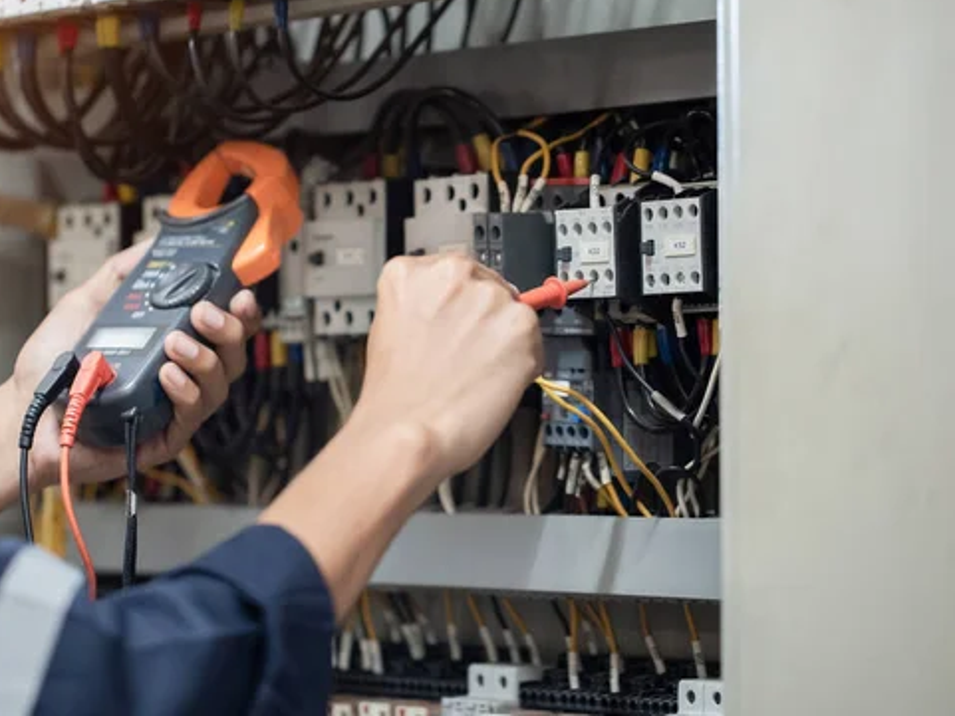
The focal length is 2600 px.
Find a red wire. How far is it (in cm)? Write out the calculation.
Pixel: (70, 423)
Edges: (90, 354), (90, 597)
Size in pixels = 597 - 354 = 243 px
Actual size ≈ 15.8 cm
Distance from the camera = focal length * actual size / size in pixels = 2600 * 15.8 / 243 = 169.1 cm
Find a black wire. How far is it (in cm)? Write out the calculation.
Pixel: (368, 66)
Edges: (296, 78), (453, 0)
Size in pixels = sqrt((453 - 296)^2 + (78 - 0)^2) = 175 px
Actual size ≈ 12.4 cm
Distance from the camera = focal length * actual size / size in pixels = 2600 * 12.4 / 175 = 184.2 cm
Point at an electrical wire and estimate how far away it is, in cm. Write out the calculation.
Pixel: (130, 496)
Edges: (130, 586), (132, 409)
Size in pixels = sqrt((132 - 130)^2 + (586 - 409)^2) = 177 px
Actual size ≈ 11.6 cm
Distance from the camera = focal length * actual size / size in pixels = 2600 * 11.6 / 177 = 170.4 cm
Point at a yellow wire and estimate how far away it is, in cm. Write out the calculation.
Pixel: (616, 435)
Edges: (543, 377), (676, 512)
Size in pixels = sqrt((676 - 543)^2 + (512 - 377)^2) = 190 px
Actual size ≈ 12.7 cm
Distance from the camera = focal length * actual size / size in pixels = 2600 * 12.7 / 190 = 173.8 cm
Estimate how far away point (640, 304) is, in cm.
176.7
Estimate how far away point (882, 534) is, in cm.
152.7
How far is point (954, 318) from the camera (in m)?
1.544
